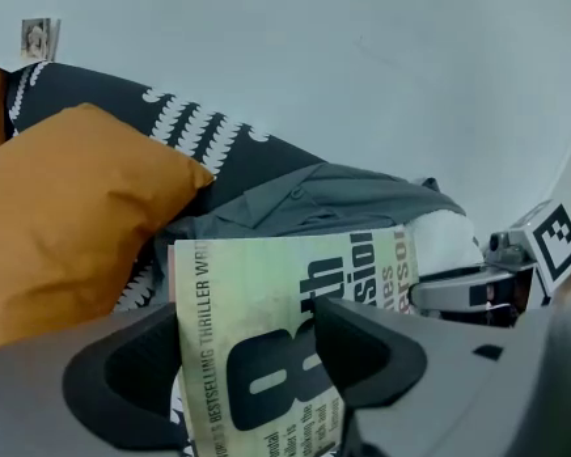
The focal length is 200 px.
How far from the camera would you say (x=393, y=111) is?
0.418m

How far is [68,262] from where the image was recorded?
161 millimetres

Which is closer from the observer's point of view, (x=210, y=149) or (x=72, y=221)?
(x=72, y=221)

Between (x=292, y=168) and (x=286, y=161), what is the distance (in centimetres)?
2.1

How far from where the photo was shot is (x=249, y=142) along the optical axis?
0.393m

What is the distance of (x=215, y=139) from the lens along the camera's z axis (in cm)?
36.9

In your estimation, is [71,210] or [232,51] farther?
[232,51]

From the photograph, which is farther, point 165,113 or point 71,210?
point 165,113

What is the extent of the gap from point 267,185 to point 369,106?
31.2 centimetres

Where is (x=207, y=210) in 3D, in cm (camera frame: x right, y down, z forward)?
(-16.4, -3.7, 39.4)

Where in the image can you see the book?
(278,350)

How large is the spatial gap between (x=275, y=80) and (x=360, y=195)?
0.317 metres

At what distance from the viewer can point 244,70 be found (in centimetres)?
34.8

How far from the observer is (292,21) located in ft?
0.978

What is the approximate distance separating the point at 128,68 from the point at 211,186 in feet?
1.282

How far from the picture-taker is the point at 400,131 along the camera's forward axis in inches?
17.55

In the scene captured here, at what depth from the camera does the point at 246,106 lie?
0.394 metres

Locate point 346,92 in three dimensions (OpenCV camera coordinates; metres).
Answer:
(0.152, -0.305, 0.390)
